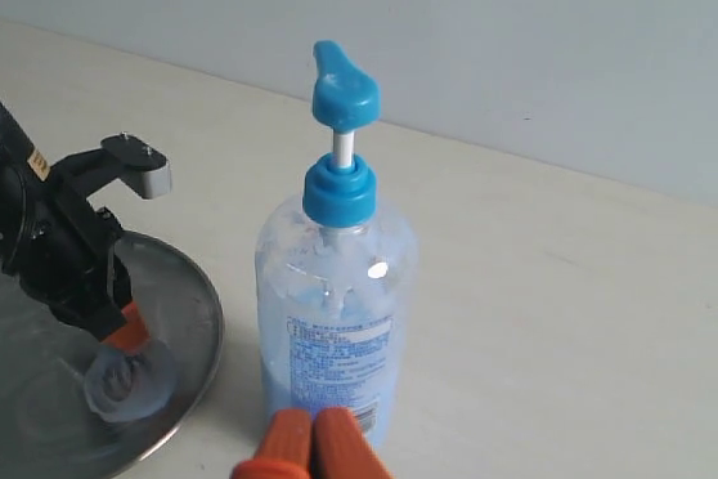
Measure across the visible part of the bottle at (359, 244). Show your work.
True span ~ 8.2 cm
Edges: (262, 228), (417, 254)
Span in the image = sqrt((417 - 262)**2 + (254 - 228)**2) = 157 px
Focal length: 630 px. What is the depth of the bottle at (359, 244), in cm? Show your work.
Distance from the camera = focal length * true span / span in the image = 630 * 8.2 / 157 = 32.9 cm
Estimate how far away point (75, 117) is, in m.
0.715
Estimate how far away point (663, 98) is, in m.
0.575
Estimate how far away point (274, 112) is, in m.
0.730
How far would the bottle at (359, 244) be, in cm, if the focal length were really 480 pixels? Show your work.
Distance from the camera = focal length * true span / span in the image = 480 * 8.2 / 157 = 25.1 cm
